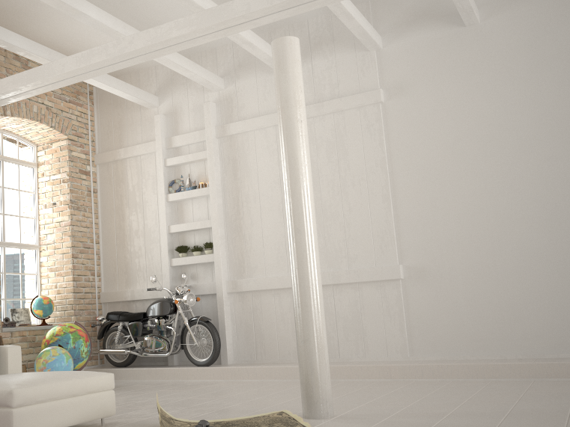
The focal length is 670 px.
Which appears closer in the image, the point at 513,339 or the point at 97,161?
the point at 513,339

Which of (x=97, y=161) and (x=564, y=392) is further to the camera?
(x=97, y=161)

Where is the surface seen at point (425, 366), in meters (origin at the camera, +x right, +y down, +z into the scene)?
(1.51, 1.69, 7.70)

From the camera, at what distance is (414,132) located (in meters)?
8.62

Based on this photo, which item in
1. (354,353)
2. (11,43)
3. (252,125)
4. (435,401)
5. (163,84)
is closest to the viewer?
(435,401)

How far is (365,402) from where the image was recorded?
19.9 ft

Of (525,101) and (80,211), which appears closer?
(525,101)

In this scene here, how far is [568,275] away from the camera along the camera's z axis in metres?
7.81

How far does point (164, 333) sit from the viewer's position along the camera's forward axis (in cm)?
923

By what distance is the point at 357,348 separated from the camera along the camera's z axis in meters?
8.59

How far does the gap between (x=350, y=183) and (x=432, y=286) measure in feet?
5.33

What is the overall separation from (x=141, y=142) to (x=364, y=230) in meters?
3.78

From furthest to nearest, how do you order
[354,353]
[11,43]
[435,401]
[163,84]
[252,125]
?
[163,84]
[252,125]
[354,353]
[11,43]
[435,401]

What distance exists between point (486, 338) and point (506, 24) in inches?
144

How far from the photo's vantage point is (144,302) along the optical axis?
9900mm

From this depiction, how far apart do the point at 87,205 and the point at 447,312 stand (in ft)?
18.0

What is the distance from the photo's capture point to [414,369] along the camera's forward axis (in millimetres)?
7740

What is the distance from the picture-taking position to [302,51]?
30.5 ft

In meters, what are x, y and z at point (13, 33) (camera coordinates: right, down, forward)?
(-3.14, -2.11, 7.40)

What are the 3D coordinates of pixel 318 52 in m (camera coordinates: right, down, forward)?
(0.44, -2.17, 9.21)

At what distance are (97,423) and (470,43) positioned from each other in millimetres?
6146

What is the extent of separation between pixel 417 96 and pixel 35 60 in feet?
15.6

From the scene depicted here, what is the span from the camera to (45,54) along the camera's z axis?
310 inches
